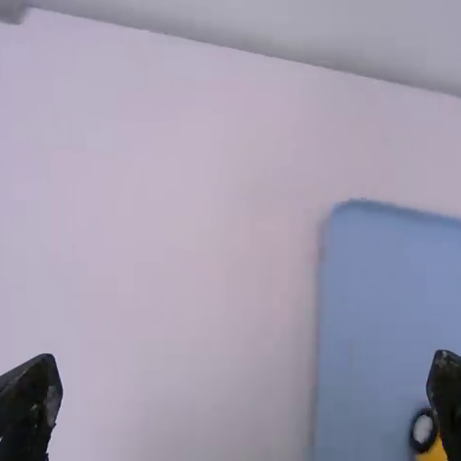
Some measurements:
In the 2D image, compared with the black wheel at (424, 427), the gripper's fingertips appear higher.
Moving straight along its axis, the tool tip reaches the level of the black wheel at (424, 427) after 9cm.
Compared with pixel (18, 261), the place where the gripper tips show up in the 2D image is lower.
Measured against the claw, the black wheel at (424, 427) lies right.
